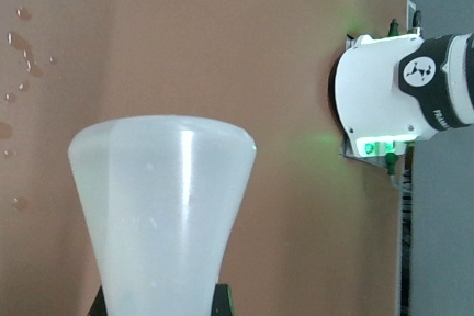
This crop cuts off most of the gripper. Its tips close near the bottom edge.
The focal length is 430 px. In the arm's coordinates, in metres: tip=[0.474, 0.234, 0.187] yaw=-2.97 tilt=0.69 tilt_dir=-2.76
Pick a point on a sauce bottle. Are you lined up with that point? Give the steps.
Sauce bottle: pixel (161, 214)
Where the gripper would land if lowered straight down: (10, 237)
Offset right in the picture: about -0.022 m, after correcting for the viewing angle (in raw pixels, the point is right of the landing spot)
Offset up in the picture: about 0.040 m
Picture right, in the arm's axes = (cos(yaw), sin(yaw)) = (cos(-2.97), sin(-2.97)) = (-0.985, -0.171)
Picture up, in the arm's axes = (-sin(yaw), cos(yaw)) = (0.171, -0.985)
Move = offset right * picture right + offset up * picture up = -0.022 * (-0.985, -0.171) + 0.040 * (0.171, -0.985) = (0.029, -0.036) m
New position = tip + move = (0.474, 0.234) + (0.029, -0.036) = (0.503, 0.198) m
Length of the move = sqrt(0.029^2 + (-0.036)^2) = 0.046 m
Lined up (within 0.02 m)? 0.046 >= 0.02, so no
